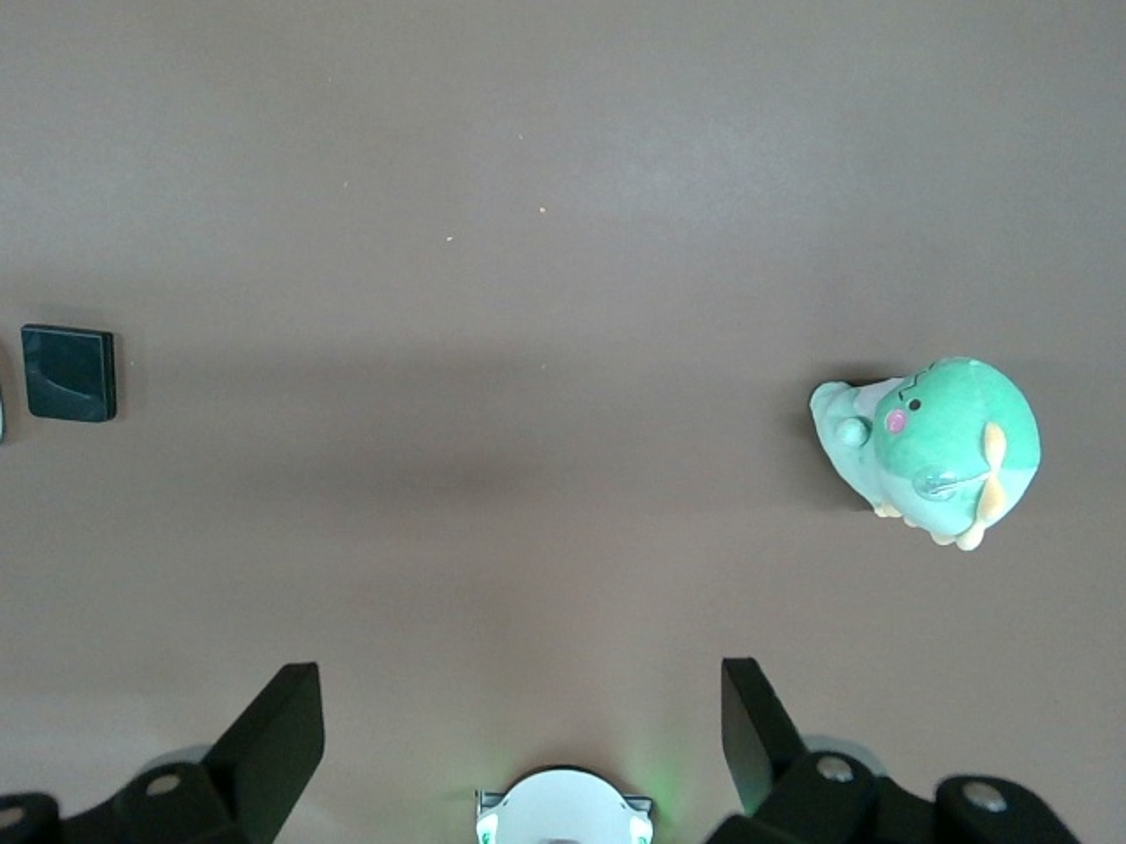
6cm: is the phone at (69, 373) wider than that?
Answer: Yes.
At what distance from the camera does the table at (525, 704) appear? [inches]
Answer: It's 27.5in away.
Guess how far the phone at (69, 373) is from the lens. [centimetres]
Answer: Its depth is about 60.6cm.
